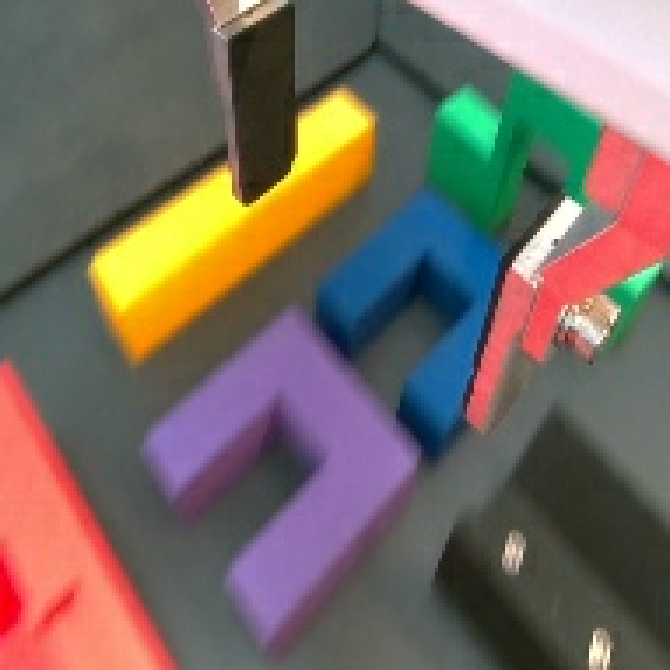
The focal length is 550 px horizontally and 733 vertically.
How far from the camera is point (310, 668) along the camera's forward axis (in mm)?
250

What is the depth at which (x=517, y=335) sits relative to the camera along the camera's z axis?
0.119 meters

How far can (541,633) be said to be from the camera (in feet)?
0.707

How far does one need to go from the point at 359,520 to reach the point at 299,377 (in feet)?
0.224

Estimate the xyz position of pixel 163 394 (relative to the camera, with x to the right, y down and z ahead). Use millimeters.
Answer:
(-100, 26, 319)

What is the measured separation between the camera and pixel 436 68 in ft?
1.513

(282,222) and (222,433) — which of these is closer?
(222,433)

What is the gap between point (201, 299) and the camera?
34.5 cm

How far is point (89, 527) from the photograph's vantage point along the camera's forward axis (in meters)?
0.224

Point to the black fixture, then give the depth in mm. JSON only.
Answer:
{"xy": [612, 601], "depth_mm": 264}

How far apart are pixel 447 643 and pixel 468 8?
0.774 feet

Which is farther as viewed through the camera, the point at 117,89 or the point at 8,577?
the point at 117,89

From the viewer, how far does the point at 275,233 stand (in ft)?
1.203

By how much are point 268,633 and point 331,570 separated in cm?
3.7

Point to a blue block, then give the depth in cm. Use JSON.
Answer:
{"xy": [426, 229], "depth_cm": 34.7}

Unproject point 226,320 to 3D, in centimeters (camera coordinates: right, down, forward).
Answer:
(-6.8, -0.6, 34.7)

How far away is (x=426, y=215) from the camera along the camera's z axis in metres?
0.352

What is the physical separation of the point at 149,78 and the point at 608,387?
13.26 inches

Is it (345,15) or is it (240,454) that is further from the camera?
(345,15)
